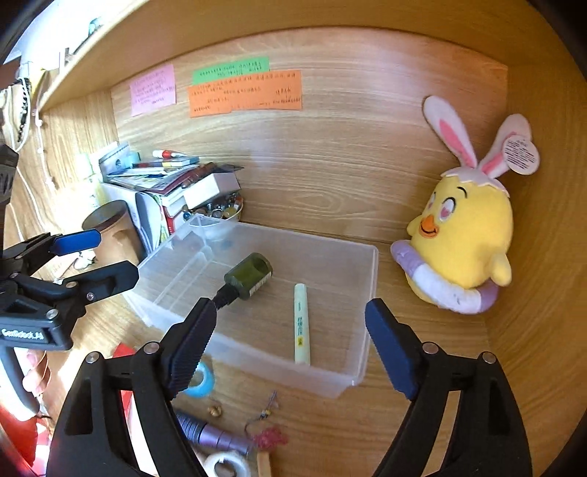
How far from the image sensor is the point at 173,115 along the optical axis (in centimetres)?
34.3

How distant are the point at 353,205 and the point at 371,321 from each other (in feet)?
0.93

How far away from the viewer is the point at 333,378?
0.453ft

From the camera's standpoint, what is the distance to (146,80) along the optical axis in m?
0.30

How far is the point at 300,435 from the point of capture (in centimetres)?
15.1

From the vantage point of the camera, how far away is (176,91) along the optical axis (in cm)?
31.0

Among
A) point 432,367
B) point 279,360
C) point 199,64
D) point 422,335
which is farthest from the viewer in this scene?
point 199,64

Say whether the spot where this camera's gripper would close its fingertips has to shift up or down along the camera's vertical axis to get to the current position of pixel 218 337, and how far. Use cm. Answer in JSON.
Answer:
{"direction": "down", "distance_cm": 3.8}

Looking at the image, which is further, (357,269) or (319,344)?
(357,269)

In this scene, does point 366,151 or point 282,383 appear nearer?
point 282,383

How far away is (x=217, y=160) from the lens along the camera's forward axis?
380mm

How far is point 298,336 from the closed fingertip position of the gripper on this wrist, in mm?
112

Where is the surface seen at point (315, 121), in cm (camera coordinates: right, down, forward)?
(3.9, -17.9, 29.6)

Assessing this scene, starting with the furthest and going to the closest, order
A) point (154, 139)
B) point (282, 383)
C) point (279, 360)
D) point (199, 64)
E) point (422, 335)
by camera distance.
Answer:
point (154, 139)
point (199, 64)
point (422, 335)
point (282, 383)
point (279, 360)

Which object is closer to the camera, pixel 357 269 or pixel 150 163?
pixel 357 269

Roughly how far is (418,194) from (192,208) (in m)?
0.37

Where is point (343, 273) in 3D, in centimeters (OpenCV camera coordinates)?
(7.0, 3.8, 28.1)

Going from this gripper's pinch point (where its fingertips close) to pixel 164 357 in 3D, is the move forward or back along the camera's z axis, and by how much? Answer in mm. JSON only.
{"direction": "back", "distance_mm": 67}

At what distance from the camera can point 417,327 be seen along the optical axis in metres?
0.23

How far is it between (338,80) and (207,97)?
0.22 m

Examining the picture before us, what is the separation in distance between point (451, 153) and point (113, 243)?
1.693 ft

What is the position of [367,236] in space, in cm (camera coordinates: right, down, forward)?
(13.6, -1.3, 38.0)

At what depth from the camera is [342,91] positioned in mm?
256

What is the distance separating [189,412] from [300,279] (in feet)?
0.72

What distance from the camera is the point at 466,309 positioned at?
0.17 metres

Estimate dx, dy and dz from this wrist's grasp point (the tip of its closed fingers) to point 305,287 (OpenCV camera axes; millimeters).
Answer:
(20, 19, 151)

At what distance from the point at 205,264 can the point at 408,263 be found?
28.4 centimetres
